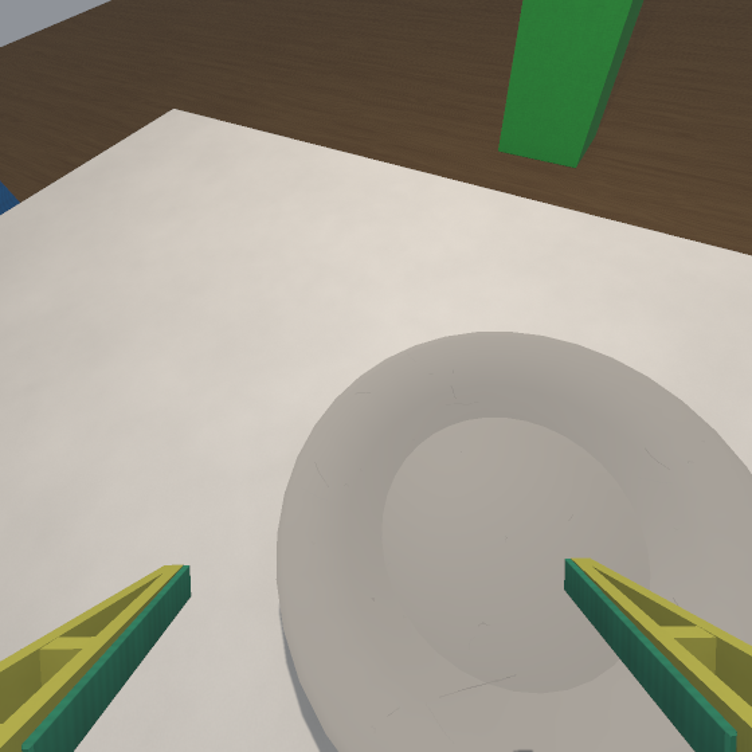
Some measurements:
- Estimate the left/right move needed to align the gripper with the plate at <482, 536>. (in inches) Answer in JSON. Count left as positive.
- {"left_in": -1.8}
- Estimate the left/right move needed to align the gripper with the surface at <312, 416>. (in inches) Answer in JSON. Use signs: + is left.
- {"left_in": 1.4}
- Estimate the left/right move needed to align the gripper with the surface at <666, 497>. (in inches) Answer in JSON. Count left as positive.
- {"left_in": -4.9}
- Estimate the left/right move needed to align the gripper with the surface at <561, 677>. (in inches) Answer in JSON. Count left as positive.
- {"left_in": -2.7}
- What's the camera depth reading for the plate at <482, 536>, in inches? Answer in JSON.
- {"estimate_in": 6.9}
- Tool tip moves 5 inches along its heading. Still short of the surface at <561, 677> afterwards? Answer in JSON.
- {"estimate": false}
- Is the surface at <312, 416> beyond where the jaws end up after a 2 inches advance along their pointing direction? Answer in JSON.
- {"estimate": true}
